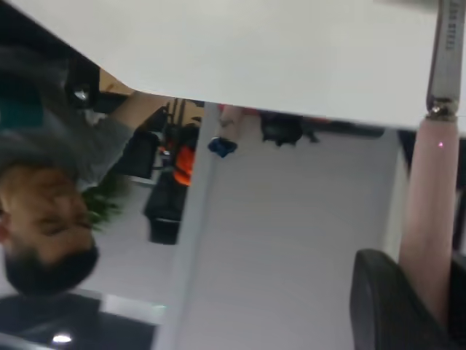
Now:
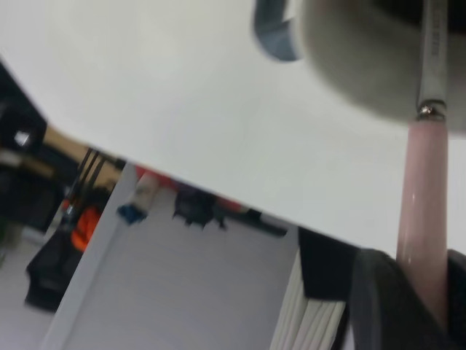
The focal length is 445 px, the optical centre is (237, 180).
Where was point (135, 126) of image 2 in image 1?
[206, 67]
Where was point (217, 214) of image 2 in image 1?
[306, 130]
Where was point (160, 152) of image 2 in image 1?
[236, 87]
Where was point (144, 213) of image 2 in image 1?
[233, 144]
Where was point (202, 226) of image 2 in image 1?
[293, 143]
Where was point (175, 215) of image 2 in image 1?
[264, 139]
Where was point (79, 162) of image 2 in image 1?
[164, 106]
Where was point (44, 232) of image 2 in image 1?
[149, 177]
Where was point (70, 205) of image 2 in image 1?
[166, 148]
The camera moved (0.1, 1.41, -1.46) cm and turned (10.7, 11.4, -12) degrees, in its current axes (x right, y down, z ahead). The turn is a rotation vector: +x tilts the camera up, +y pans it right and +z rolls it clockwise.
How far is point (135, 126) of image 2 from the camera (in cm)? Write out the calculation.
Same point in image 1: (206, 67)
Lens distortion: small
Without the rotation = (206, 67) rotated by (-10.7, -11.4, 12) degrees = (133, 137)
Shift in y = 137 − 126 = 11 px
Pixels from centre = 137 − 180 = -43 px
Depth = (focal length × move down − pixels from centre × move ahead) / shift = (445 × 1.41 − (-43) × (-1.46)) / 11 = (627.45 − 62.78) / 11 = 564.67 / 11 = 51.3 cm
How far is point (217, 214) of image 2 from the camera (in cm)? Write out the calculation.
Same point in image 1: (306, 130)
Lens distortion: small
Without the rotation = (306, 130) rotated by (-10.7, -11.4, 12) degrees = (217, 219)
Shift in y = 219 − 214 = 5 px, too small to triangulate
Depth ≈ 140.8 cm
